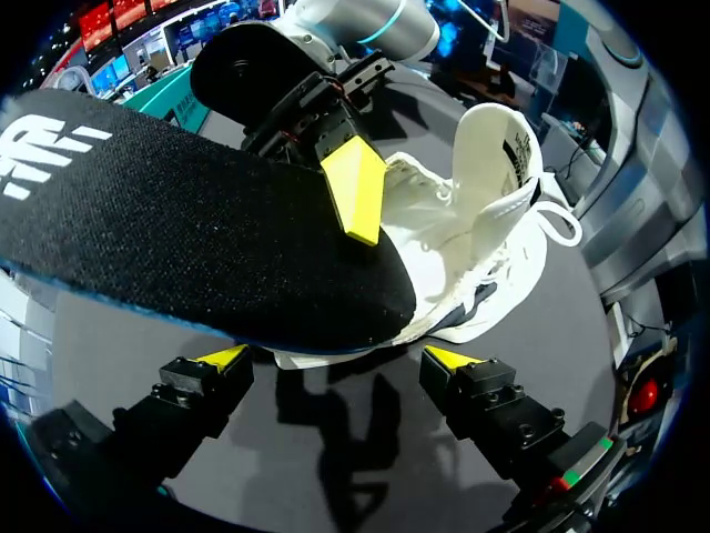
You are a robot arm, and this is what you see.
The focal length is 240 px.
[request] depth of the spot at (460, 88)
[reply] 2389 millimeters
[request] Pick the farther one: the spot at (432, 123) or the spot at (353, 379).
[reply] The spot at (432, 123)
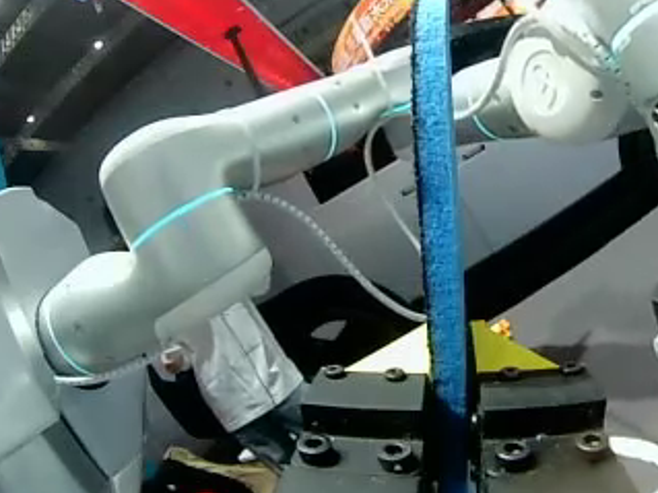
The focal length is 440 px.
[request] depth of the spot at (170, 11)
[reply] 5256 millimeters
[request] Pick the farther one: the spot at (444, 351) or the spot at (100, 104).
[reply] The spot at (100, 104)
